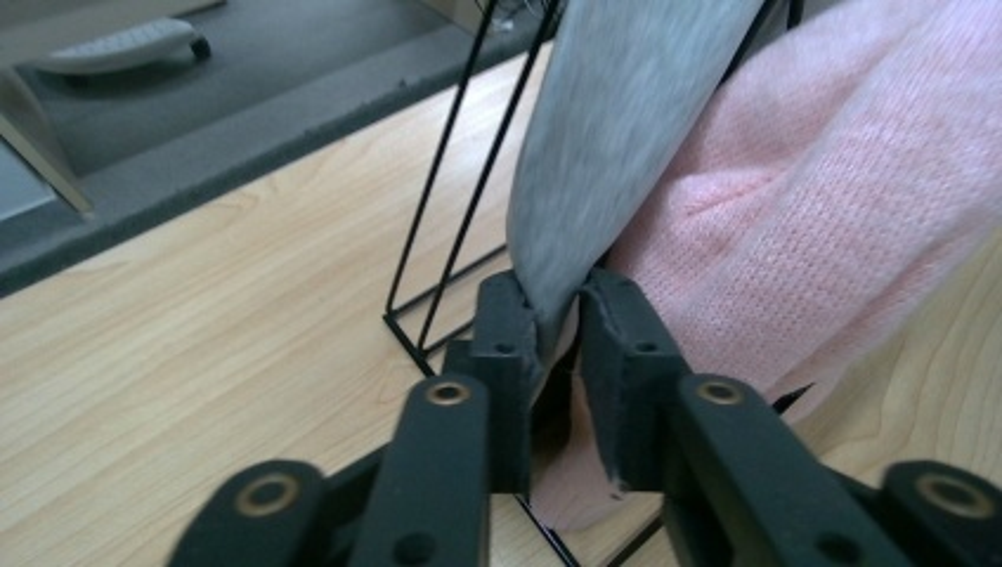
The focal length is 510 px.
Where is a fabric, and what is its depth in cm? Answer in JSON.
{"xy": [823, 206], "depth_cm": 9.0}
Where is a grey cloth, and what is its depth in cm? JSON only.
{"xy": [641, 53], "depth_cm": 8.2}
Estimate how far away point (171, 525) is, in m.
0.21
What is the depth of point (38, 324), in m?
0.27
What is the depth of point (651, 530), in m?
0.21
